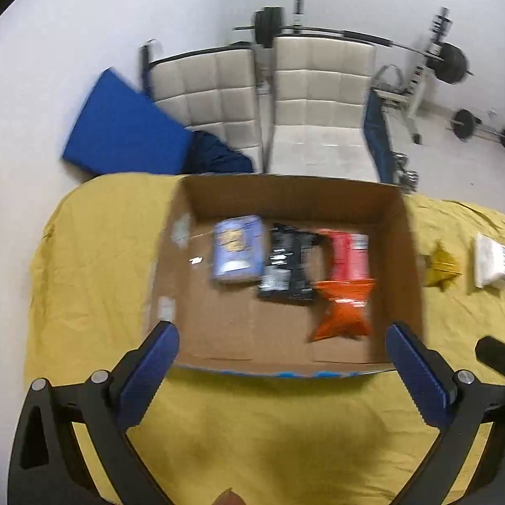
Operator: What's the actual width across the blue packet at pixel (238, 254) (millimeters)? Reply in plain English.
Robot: A grasp on the blue packet at pixel (238, 254) requires a jaw opening of about 78 millimeters.
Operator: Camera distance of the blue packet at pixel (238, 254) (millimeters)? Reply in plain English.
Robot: The blue packet at pixel (238, 254) is at a depth of 377 millimeters.
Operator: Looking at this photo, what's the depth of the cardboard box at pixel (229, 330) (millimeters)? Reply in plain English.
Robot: The cardboard box at pixel (229, 330) appears at a camera distance of 363 millimeters.
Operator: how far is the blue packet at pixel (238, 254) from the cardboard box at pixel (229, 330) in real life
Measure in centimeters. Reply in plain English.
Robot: From the cardboard box at pixel (229, 330) to the blue packet at pixel (238, 254) it is 11.7 centimeters.
